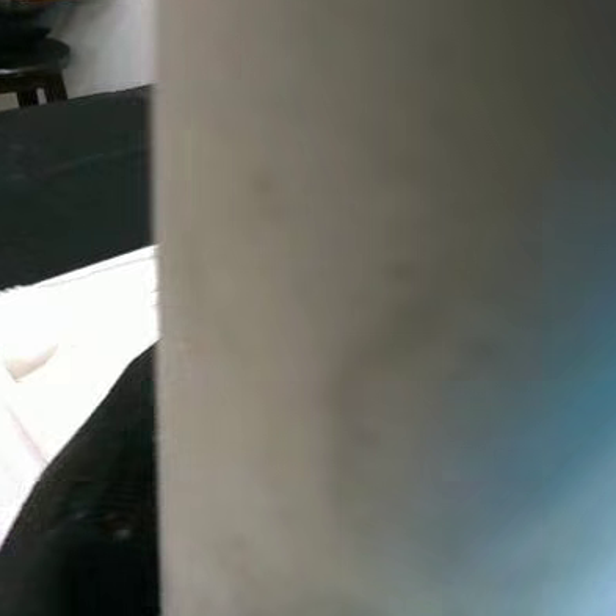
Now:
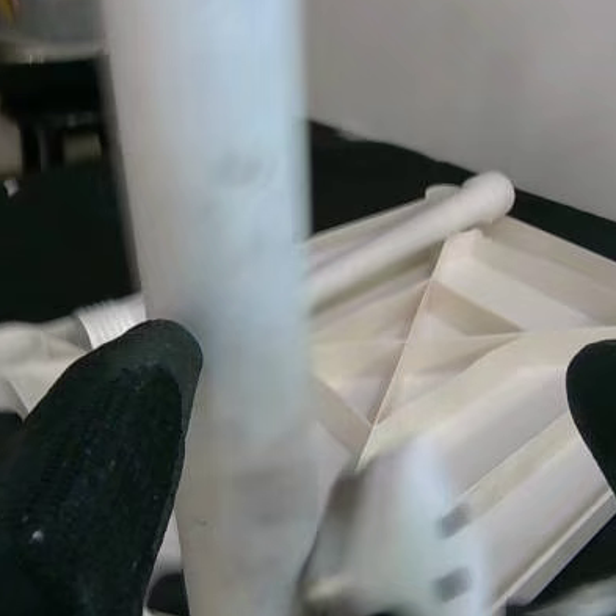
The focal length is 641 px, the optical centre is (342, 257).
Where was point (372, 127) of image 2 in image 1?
hidden
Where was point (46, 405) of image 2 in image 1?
on the gripper
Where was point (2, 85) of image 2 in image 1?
out of view
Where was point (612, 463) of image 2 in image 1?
on the gripper
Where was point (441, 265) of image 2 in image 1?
hidden
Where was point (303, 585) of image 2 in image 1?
out of view
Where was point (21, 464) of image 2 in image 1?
on the gripper
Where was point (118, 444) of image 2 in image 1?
on the gripper
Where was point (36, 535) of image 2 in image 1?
on the gripper
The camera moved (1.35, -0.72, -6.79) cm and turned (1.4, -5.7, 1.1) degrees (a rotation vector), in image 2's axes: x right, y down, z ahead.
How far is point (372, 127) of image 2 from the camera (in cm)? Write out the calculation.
Match in image 1: hidden, so can't triangulate
Estimated depth: about 88.2 cm
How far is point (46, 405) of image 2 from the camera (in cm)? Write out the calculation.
Match in image 1: it moves with the camera, so can't triangulate
Estimated depth: about 7.0 cm
